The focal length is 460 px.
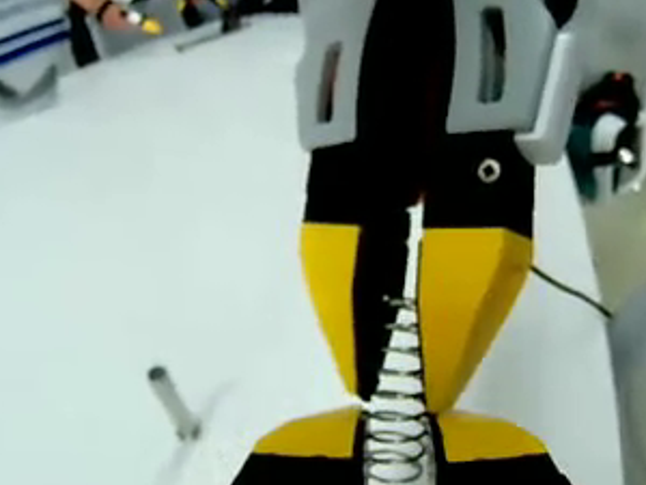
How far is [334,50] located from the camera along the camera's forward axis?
0.421 feet

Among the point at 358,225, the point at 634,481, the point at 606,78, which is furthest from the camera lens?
the point at 606,78

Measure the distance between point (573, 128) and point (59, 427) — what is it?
1041 mm

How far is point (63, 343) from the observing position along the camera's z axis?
0.30 m

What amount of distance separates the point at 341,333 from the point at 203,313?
236mm

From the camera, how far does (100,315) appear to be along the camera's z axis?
0.33 m

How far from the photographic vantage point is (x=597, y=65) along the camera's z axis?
3.098 feet

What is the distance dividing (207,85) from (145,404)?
2.292ft

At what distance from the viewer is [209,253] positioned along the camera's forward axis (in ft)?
1.28

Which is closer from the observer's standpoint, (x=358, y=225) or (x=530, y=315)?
(x=358, y=225)

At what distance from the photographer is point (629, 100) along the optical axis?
32.05 inches

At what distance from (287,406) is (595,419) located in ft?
0.61

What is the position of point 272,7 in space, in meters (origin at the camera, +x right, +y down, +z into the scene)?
(-0.287, -1.173, 2.088)

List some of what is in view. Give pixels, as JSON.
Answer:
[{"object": "thin coil spring", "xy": [395, 391]}]

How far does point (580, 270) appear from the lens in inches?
13.28

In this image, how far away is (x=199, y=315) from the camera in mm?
329

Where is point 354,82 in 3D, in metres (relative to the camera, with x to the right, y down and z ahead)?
(0.008, -0.043, 0.120)

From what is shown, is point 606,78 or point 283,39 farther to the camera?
point 283,39
